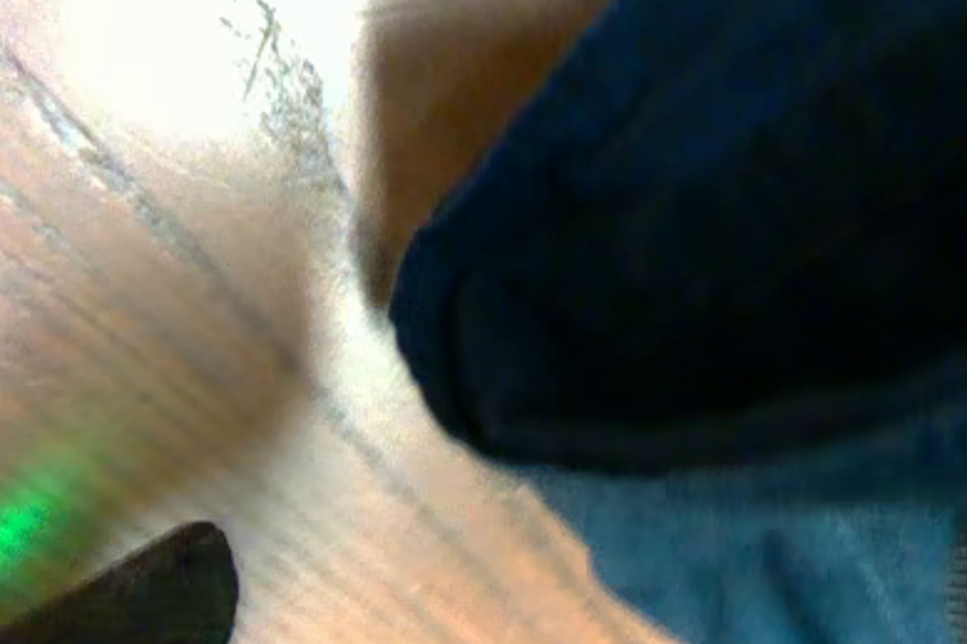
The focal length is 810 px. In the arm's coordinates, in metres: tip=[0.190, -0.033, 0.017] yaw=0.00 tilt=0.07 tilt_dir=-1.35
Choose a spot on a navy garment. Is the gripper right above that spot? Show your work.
Navy garment: at (898, 254)
Going straight down, the gripper lands at: (584, 444)
Gap right in the picture ≈ 0.041 m
Gap up in the picture ≈ 0.028 m
Picture right, in the arm's axes = (cos(yaw), sin(yaw)) = (cos(0.00), sin(0.00)) = (1.000, 0.000)
Picture up, in the arm's axes = (-sin(yaw), cos(yaw)) = (0.000, 1.000)
Move = gap right * picture right + gap up * picture up = 0.041 * (1.000, 0.000) + 0.028 * (0.000, 1.000) = (0.041, 0.028) m
New position = tip + move = (0.190, -0.033) + (0.041, 0.028) = (0.231, -0.005) m
Length of the move = sqrt(0.041^2 + 0.028^2) = 0.050 m
Lined up (within 0.02 m)? 0.050 >= 0.02, so no
